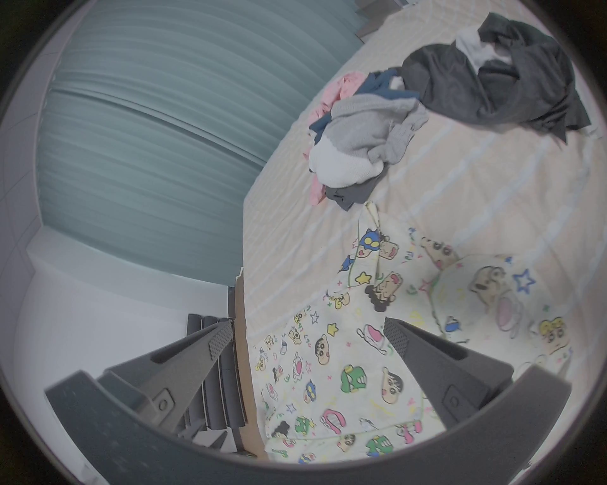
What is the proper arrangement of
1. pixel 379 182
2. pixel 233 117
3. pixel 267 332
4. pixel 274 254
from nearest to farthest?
pixel 379 182
pixel 267 332
pixel 274 254
pixel 233 117

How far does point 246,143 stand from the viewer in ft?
3.53

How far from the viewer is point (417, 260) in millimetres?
177

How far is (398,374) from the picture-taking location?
0.15m

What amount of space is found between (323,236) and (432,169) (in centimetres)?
24.7

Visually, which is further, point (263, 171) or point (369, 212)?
point (263, 171)

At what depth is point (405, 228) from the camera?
0.21 meters

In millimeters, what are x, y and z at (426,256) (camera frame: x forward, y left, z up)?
(169, -150, -17)

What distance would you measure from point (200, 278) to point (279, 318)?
76.89 inches

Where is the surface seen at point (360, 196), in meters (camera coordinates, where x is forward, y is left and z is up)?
(0.294, -0.108, 0.088)

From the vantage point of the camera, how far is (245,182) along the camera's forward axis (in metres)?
1.31

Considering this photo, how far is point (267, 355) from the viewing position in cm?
39.0

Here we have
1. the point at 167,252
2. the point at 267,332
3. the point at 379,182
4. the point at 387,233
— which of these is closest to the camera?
the point at 387,233

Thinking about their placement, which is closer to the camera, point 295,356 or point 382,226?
point 382,226

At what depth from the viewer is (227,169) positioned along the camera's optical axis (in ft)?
3.89

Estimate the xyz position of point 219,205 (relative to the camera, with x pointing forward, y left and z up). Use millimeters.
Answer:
(1381, 768, 342)

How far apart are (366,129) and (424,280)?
25.7 cm

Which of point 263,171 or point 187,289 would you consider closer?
point 263,171

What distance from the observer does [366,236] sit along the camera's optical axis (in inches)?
10.28

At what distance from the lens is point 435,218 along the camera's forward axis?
18.8cm

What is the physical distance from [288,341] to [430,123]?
0.54m

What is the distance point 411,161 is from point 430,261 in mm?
186

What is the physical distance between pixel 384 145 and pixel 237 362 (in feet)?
7.02
